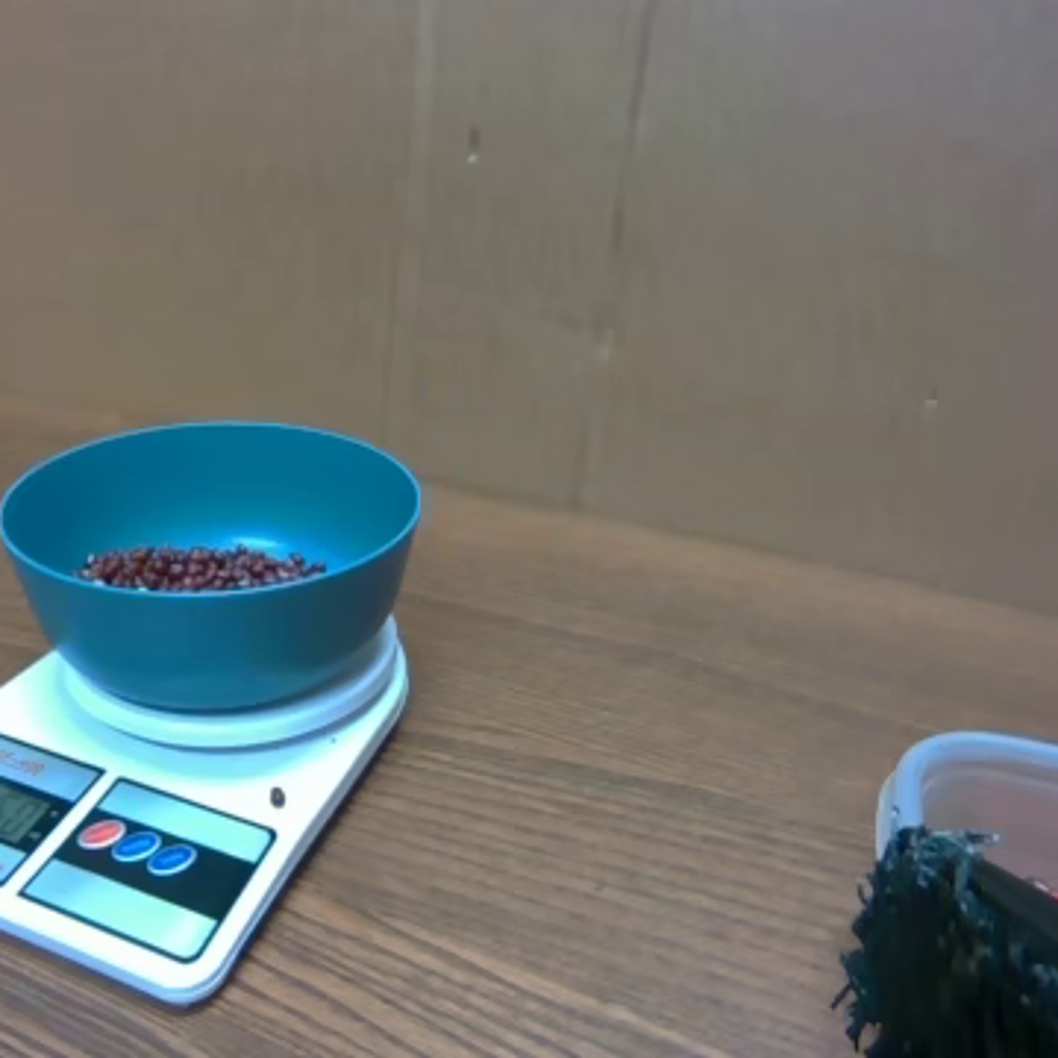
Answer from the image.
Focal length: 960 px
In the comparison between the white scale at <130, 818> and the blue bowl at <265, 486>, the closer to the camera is the white scale.
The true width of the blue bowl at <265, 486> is 13.7 centimeters.
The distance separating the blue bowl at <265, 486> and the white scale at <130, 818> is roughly 18.2 centimeters.
